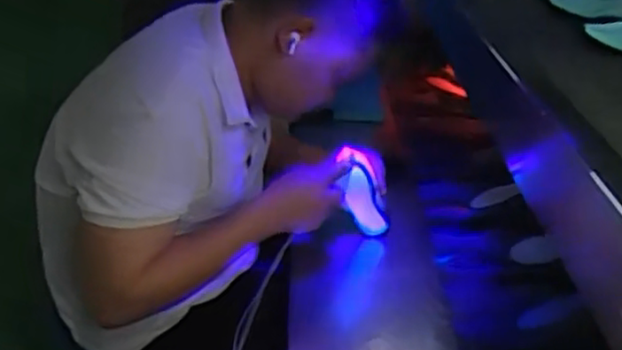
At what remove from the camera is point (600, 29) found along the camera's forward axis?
900 millimetres

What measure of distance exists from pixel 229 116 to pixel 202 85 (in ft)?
0.177

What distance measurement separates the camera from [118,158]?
0.883 m

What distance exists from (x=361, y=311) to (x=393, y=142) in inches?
28.95

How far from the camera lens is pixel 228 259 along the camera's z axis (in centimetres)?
102.6

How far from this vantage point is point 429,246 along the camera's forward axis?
124.0 centimetres

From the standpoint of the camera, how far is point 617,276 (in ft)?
3.270

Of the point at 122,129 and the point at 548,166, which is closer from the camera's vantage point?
the point at 122,129

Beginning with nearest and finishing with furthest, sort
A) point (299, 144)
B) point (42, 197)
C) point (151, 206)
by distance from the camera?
point (151, 206)
point (42, 197)
point (299, 144)

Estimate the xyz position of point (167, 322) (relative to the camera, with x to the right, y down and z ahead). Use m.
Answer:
(-0.212, 0.220, 1.065)

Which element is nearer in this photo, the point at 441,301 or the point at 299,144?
the point at 441,301

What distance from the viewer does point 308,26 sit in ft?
3.039

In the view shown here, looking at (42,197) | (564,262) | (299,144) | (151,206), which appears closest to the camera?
(151,206)

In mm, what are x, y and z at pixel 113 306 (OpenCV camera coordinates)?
(-265, 178, 981)

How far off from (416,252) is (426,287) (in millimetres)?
120

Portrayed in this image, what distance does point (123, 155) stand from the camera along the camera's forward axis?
0.883 m

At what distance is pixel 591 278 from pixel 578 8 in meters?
0.426

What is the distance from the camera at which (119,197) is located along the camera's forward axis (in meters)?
0.870

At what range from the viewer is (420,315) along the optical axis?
3.376 feet

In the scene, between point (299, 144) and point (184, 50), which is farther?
point (299, 144)

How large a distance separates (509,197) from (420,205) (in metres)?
0.185

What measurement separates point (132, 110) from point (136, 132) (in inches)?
1.15

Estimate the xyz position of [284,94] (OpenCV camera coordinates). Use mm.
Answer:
(-37, -118, 1021)
